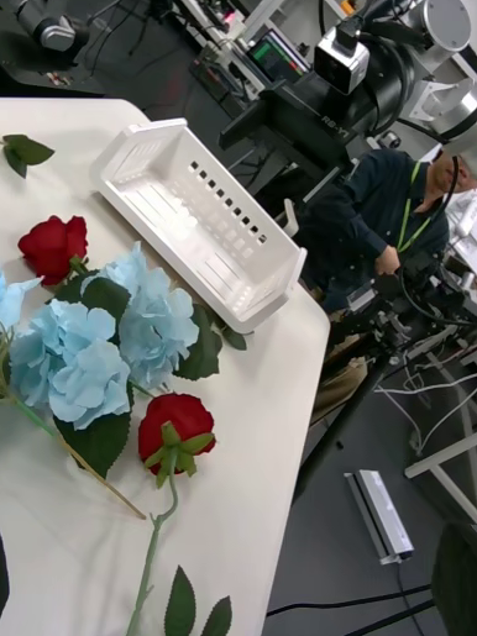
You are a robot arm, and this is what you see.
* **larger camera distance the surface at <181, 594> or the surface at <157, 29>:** The surface at <157, 29>
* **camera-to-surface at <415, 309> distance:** 1.22 m
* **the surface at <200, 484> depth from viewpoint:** 0.56 m
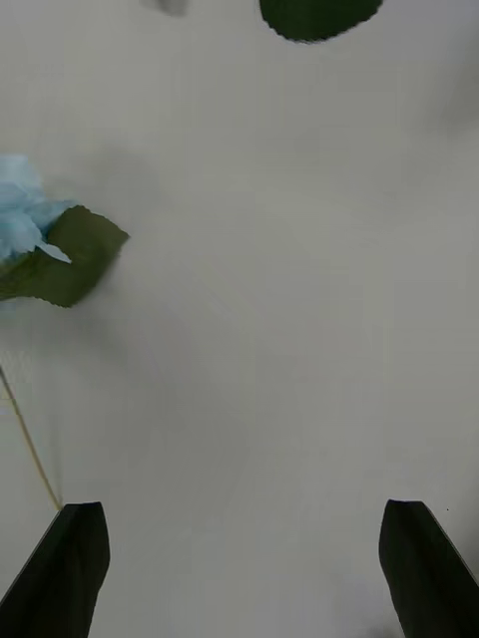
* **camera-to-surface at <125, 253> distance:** 0.30 m
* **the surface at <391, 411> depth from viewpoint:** 0.23 m
